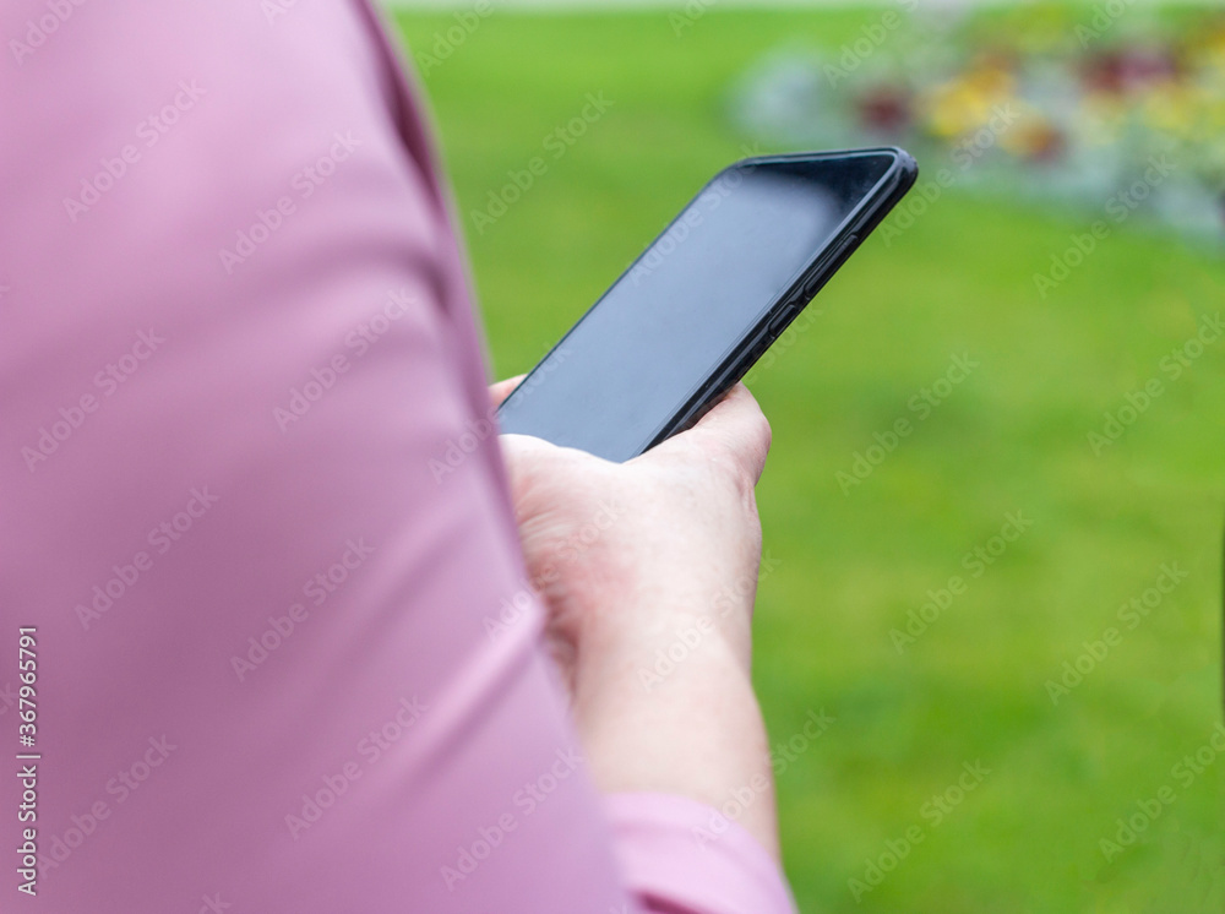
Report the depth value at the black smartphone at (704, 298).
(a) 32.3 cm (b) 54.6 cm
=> b
